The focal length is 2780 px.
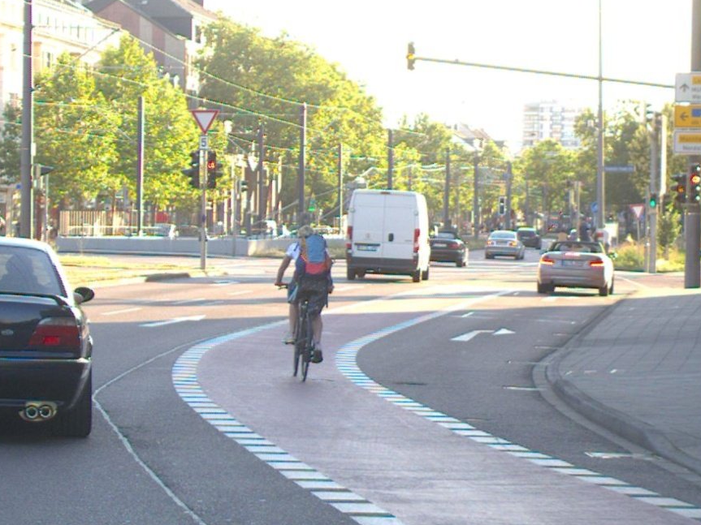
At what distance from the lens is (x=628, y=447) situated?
20.1m

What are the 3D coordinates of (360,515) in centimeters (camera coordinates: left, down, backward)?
(-5, 128, -1411)

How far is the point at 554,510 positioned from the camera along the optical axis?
14762mm

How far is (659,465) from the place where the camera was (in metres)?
18.4

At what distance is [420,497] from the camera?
15150mm

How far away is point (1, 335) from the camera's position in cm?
1802

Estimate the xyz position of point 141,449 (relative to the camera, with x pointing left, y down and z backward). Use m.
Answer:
(1.36, 1.21, -18.10)

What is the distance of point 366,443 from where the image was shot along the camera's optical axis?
1939cm

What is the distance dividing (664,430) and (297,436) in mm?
3011

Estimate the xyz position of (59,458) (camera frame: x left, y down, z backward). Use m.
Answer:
(1.81, 1.21, -17.28)

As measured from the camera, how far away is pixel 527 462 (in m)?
18.1

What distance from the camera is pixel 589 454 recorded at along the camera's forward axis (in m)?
19.0

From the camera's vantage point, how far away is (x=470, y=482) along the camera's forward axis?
16.3 meters

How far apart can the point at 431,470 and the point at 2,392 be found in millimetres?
2928
